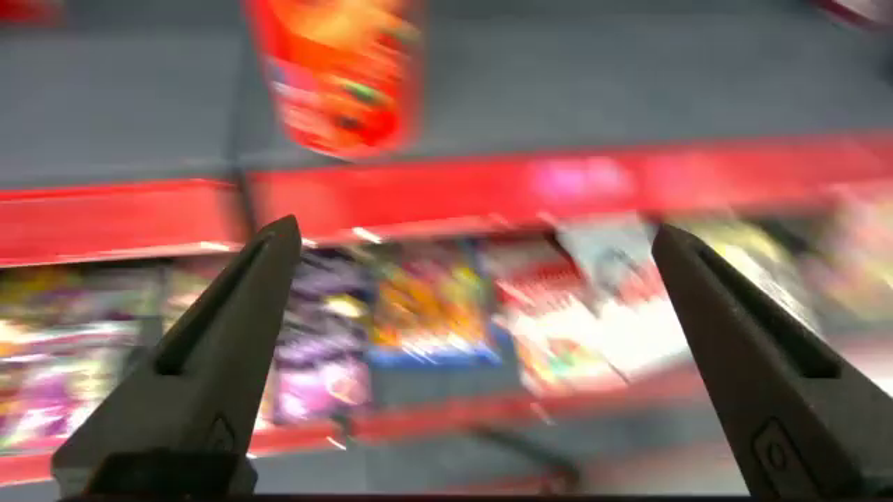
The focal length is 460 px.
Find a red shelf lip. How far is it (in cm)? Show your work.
Position in the image: (469, 194)
Edges: (571, 152), (576, 217)
Apparent size = √((576 − 571)² + (217 − 152)²) = 65 px
Real size ≈ 3.7 cm
Depth = focal length × real size ÷ apparent size = 460 × 3.7 ÷ 65 = 26.2 cm
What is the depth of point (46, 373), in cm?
56.7
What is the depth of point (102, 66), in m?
0.287
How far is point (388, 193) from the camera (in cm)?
24.2
